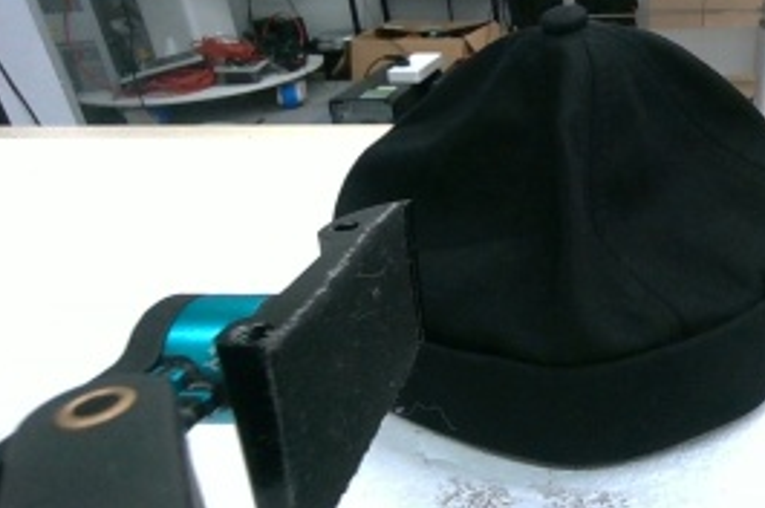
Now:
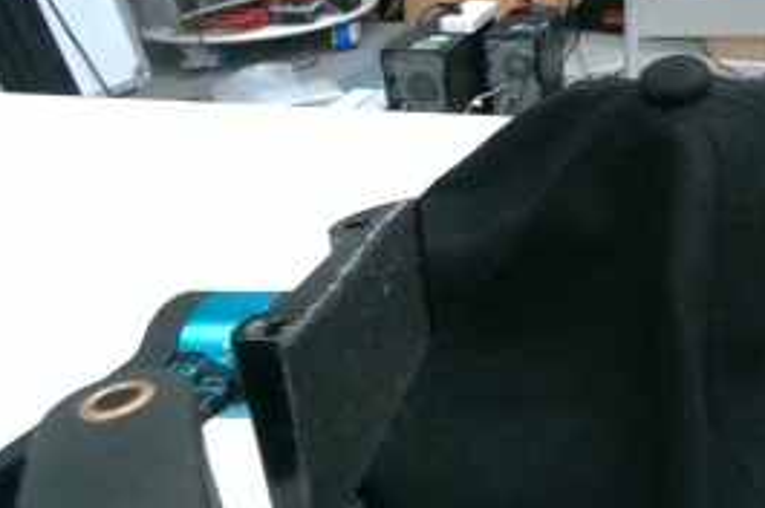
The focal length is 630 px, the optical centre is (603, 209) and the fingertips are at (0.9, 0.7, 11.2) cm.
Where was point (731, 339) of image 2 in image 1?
[607, 180]
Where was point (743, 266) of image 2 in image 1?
[612, 130]
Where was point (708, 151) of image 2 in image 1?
[584, 57]
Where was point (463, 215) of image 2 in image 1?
[421, 132]
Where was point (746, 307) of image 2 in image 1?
[616, 158]
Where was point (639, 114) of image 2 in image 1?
[540, 41]
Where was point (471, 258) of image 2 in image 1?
[430, 151]
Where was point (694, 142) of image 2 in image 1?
[574, 52]
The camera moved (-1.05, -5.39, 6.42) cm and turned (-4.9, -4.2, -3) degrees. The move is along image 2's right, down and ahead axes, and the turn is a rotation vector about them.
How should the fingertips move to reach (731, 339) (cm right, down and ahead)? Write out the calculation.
In image 1: (607, 180)
Lens distortion: small
Without the rotation = (607, 180) rotated by (4.9, 4.2, 3) degrees = (656, 127)
Shift in y = 127 - 339 = -212 px
Pixels from centre = 127 - 209 = -82 px
Depth = (focal length × move down - pixels from centre × move ahead) / shift = (630 × (-5.39) - (-82) × 6.42) / (-212) = (-3395.7 - (-526.44)) / (-212) = -2869.26 / (-212) = 13.5 cm
Right of the camera = (x - centre x) × depth / focal length = (731 - 603) × 13.5 / 630 = 2.7 cm
Down from the camera = (y - centre y) × depth / focal length = (339 - 209) × 13.5 / 630 = 2.8 cm
Offset = (right, down, depth) - fingertips = (2.7, 2.8, 13.5) - (0.9, 0.7, 11.2) = (1.8, 2.1, 2.3) cm
Would closing now pinch that exact spot? no
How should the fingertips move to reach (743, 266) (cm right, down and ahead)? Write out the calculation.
In image 1: (612, 130)
Lens distortion: small
Without the rotation = (612, 130) rotated by (4.9, 4.2, 3) degrees = (664, 76)
Shift in y = 76 - 266 = -190 px
Pixels from centre = 76 - 209 = -133 px
Depth = (focal length × move down - pixels from centre × move ahead) / shift = (630 × (-5.39) - (-133) × 6.42) / (-190) = (-3395.7 - (-853.86)) / (-190) = -2541.84 / (-190) = 13.4 cm
Right of the camera = (x - centre x) × depth / focal length = (743 - 603) × 13.4 / 630 = 3.0 cm
Down from the camera = (y - centre y) × depth / focal length = (266 - 209) × 13.4 / 630 = 1.2 cm
Offset = (right, down, depth) - fingertips = (3.0, 1.2, 13.4) - (0.9, 0.7, 11.2) = (2.1, 0.5, 2.2) cm
Would closing now pinch that exact spot? no
